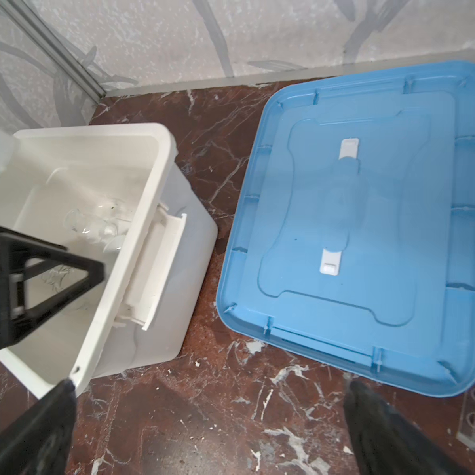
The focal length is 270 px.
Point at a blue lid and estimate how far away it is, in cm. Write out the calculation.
Pixel: (359, 230)
Edges: (347, 371), (368, 72)
Apparent size = sqrt((368 - 347)^2 + (371 - 72)^2) = 300 px
Real size ≈ 34.0 cm
Depth = focal length * real size / apparent size = 270 * 34.0 / 300 = 30.6 cm
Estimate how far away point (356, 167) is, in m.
0.321
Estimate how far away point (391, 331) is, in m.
0.257
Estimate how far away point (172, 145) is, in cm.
23.7
